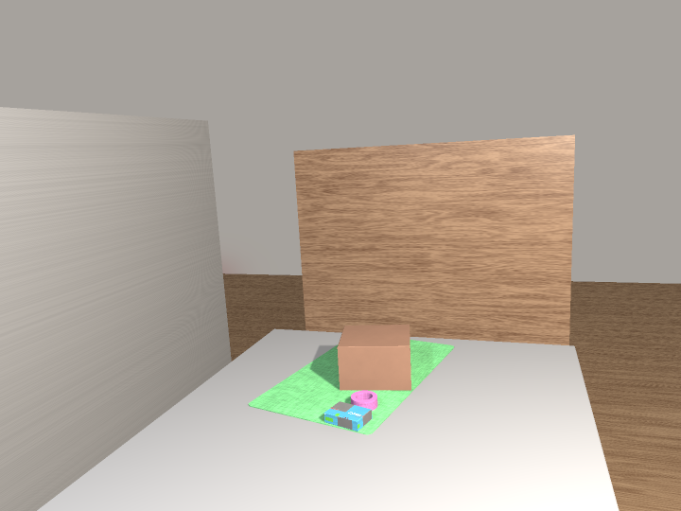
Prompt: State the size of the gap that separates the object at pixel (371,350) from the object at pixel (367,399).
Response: 1.5 inches

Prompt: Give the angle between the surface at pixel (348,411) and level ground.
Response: 0 deg

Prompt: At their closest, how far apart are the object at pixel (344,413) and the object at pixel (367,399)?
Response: 0.5 inches

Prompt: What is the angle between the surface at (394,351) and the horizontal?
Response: 88 deg

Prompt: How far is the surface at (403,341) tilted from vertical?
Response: 90 deg

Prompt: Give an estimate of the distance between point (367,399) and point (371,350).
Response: 4.0 inches

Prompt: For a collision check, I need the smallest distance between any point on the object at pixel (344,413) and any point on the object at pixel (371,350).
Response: 3.3 inches

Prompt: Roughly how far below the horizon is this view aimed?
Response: 11 deg

